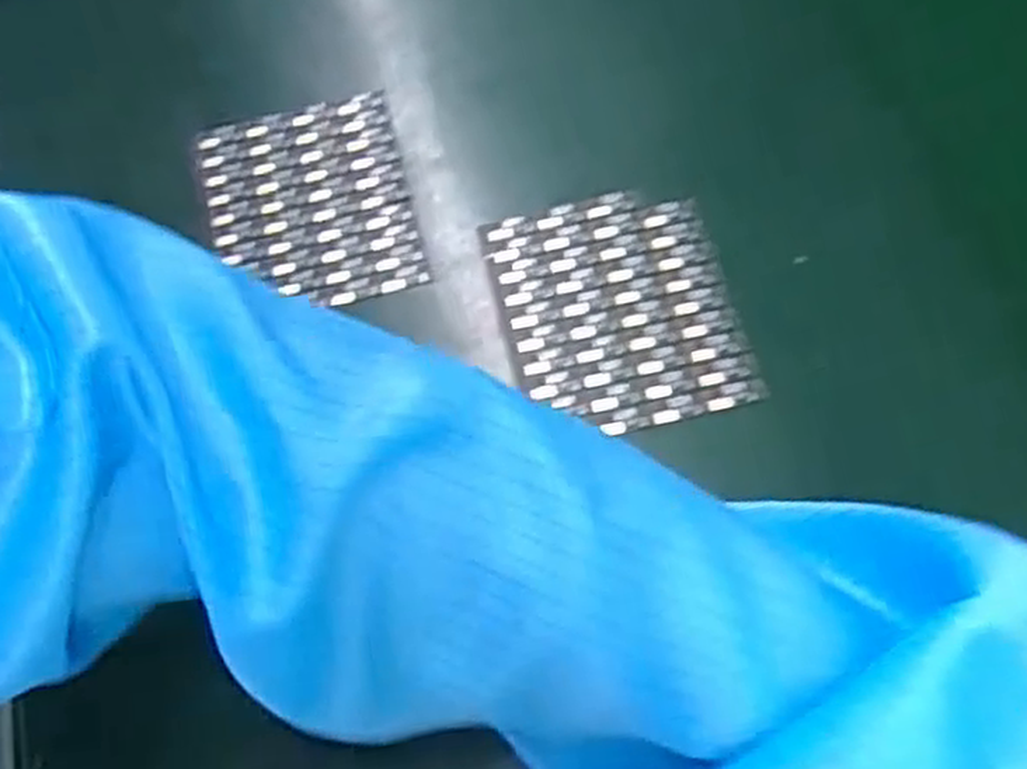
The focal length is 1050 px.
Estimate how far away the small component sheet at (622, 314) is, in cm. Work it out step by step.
Opposite edges: (591, 197), (653, 426)
Physical span ≈ 8.8 cm
Span in the image = √((653 − 591)² + (426 − 197)²) = 237 px
Distance from the camera = focal length × physical span / span in the image = 1050 × 8.8 / 237 = 39.0 cm
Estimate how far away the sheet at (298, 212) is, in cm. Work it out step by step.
Opposite edges: (285, 112), (335, 307)
Physical span ≈ 8.1 cm
Span in the image = √((335 − 285)² + (307 − 112)²) = 201 px
Distance from the camera = focal length × physical span / span in the image = 1050 × 8.1 / 201 = 42.3 cm
